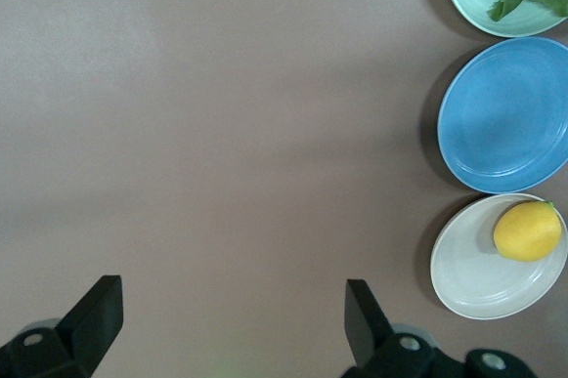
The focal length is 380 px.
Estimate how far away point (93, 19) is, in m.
0.42
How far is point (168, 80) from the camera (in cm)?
44.8
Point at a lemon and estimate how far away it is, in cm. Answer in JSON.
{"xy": [527, 232], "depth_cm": 47.7}
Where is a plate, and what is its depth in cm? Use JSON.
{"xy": [480, 284], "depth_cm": 54.6}
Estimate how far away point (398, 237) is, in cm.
52.5
